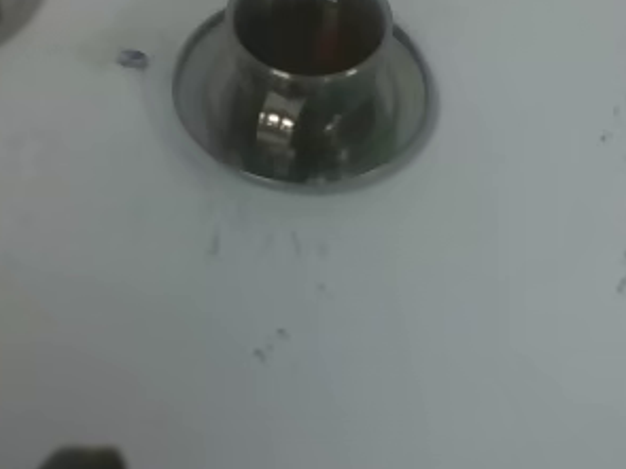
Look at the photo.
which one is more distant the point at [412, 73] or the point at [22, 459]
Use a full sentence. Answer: Of the point at [412, 73] and the point at [22, 459], the one sitting further away is the point at [412, 73].
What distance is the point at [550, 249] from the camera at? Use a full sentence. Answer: By my estimate, the point at [550, 249] is 0.440 m from the camera.
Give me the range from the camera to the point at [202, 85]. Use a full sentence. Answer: Relative to the camera, the point at [202, 85] sits at a depth of 0.461 m.
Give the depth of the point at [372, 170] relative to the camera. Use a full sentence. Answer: The point at [372, 170] is at a depth of 0.449 m.
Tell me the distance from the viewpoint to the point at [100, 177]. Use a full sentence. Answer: The point at [100, 177] has a depth from the camera of 0.447 m.
